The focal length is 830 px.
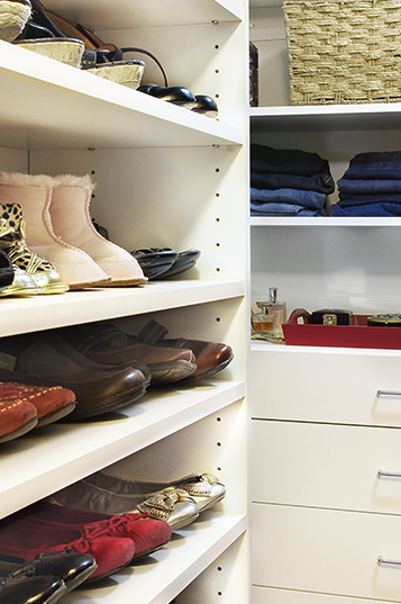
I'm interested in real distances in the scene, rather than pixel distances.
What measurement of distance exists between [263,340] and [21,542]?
1135 millimetres

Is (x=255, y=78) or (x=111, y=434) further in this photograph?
(x=255, y=78)

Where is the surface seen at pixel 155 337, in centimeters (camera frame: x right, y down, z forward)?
(-9, 7, 159)

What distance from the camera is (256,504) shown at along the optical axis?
6.44 feet

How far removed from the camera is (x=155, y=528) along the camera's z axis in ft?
3.98

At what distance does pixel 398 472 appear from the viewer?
188cm

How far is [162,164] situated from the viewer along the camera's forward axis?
5.63ft

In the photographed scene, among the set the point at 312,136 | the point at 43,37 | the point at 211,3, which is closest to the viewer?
the point at 43,37

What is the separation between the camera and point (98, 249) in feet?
4.40

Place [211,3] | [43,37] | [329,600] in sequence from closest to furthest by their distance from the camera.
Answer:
1. [43,37]
2. [211,3]
3. [329,600]

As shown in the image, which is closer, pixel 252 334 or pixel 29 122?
pixel 29 122

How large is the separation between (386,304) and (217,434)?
84 centimetres

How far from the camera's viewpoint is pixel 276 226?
8.09 feet

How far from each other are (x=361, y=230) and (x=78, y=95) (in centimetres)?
150

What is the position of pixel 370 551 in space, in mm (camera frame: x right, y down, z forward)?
(384, 564, 1901)

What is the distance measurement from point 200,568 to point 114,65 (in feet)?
2.74

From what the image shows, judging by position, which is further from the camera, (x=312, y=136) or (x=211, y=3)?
(x=312, y=136)

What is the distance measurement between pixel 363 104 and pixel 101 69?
101 centimetres

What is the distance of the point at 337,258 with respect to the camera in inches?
95.3

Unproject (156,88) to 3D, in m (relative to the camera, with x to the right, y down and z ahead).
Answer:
(-0.07, -0.36, 1.40)

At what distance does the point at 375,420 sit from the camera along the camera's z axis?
74.2 inches

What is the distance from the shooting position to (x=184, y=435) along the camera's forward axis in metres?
1.75

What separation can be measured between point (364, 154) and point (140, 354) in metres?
1.02
